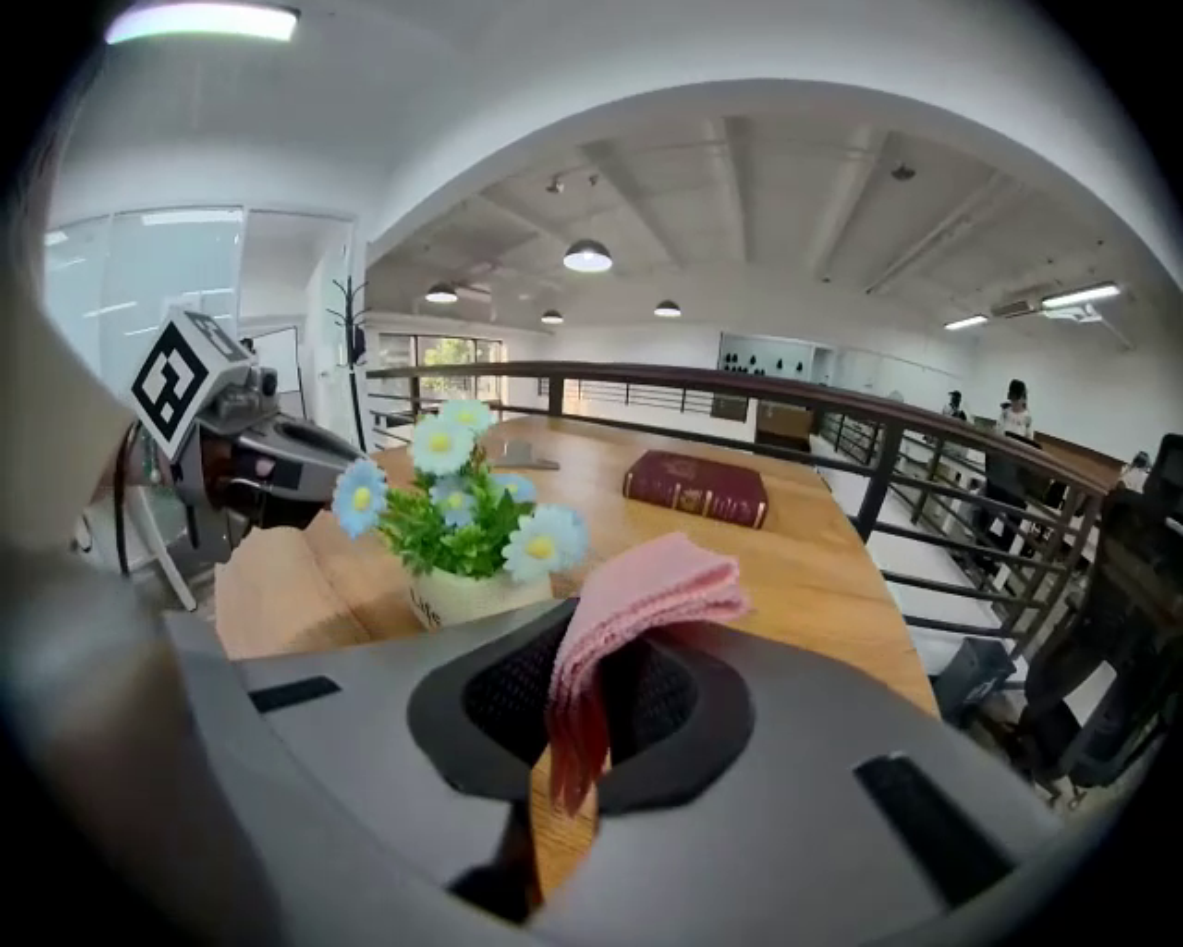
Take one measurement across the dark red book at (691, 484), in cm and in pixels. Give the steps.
Actual size ≈ 21.0 cm
Edges: (630, 470), (765, 501)
Size in pixels = √((765 − 630)² + (501 − 470)²) = 139 px
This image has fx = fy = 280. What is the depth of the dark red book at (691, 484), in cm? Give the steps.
Distance = focal length × actual size ÷ size in pixels = 280 × 21.0 ÷ 139 = 42.3 cm
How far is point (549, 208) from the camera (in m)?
2.981
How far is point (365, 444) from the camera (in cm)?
192.7
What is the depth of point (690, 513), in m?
0.410
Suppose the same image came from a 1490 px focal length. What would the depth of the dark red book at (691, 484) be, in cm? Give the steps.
Distance = focal length × actual size ÷ size in pixels = 1490 × 21.0 ÷ 139 = 225.1 cm
